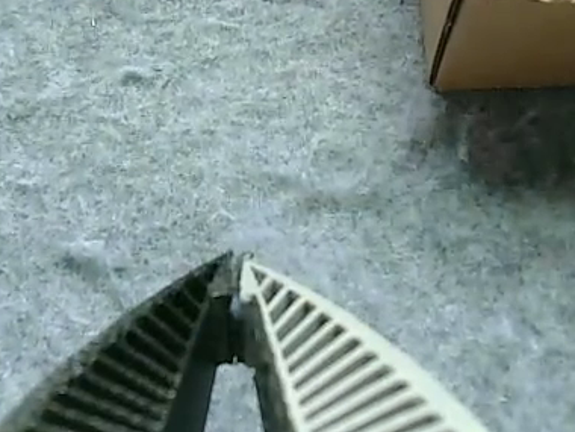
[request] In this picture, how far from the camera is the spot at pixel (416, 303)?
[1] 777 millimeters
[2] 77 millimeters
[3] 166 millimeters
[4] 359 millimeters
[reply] 3
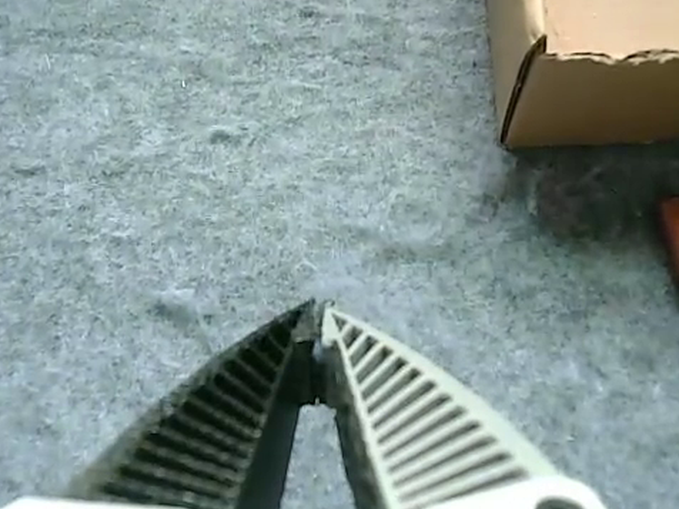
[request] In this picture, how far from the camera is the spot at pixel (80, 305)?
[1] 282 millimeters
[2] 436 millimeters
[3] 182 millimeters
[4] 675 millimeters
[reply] 3
